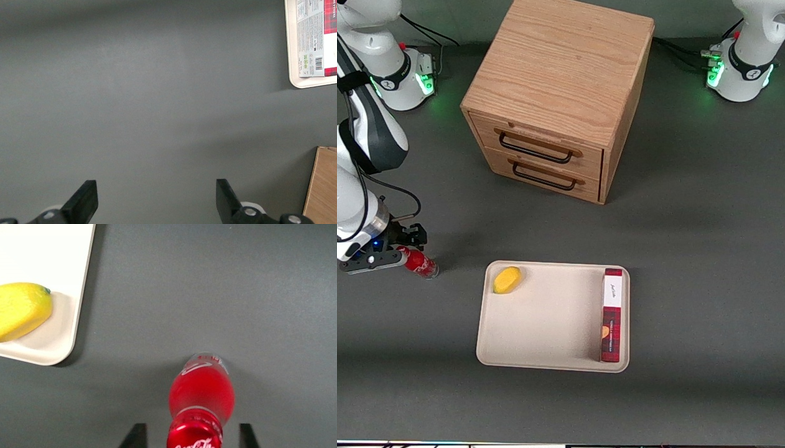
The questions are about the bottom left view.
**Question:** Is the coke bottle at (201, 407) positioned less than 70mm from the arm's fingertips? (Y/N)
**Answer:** Y

